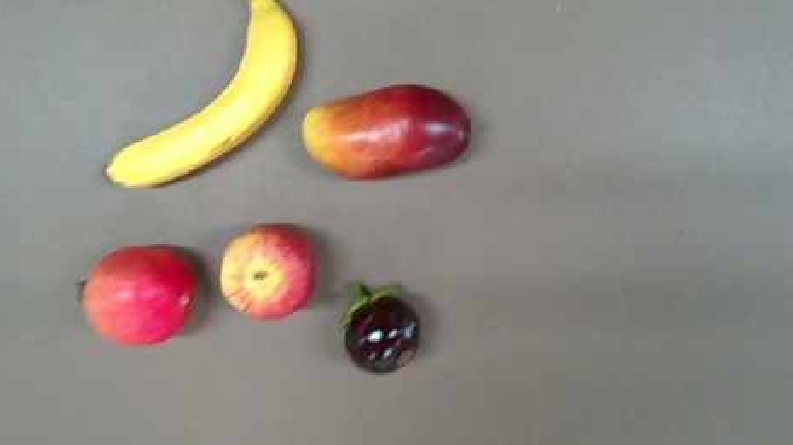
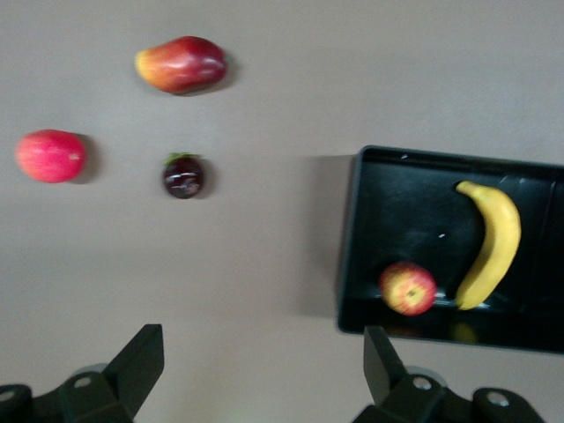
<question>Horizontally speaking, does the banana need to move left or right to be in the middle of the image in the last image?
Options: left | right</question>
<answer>left</answer>
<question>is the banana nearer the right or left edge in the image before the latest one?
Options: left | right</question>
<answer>left</answer>
